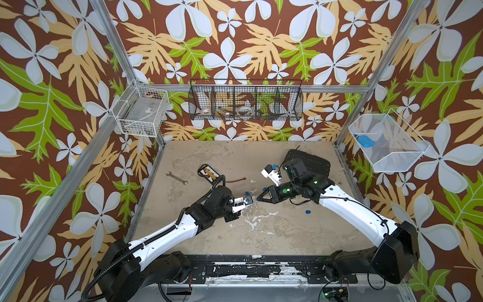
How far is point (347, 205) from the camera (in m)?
0.497
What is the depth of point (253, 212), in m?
0.922
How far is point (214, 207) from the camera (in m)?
0.611
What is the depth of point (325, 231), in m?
0.868
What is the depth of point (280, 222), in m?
0.896
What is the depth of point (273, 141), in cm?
125.6
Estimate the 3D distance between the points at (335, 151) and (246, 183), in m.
0.653
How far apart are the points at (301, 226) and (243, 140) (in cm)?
65.5
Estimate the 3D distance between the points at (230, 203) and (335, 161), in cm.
79.3
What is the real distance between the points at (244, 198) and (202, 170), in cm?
46.0
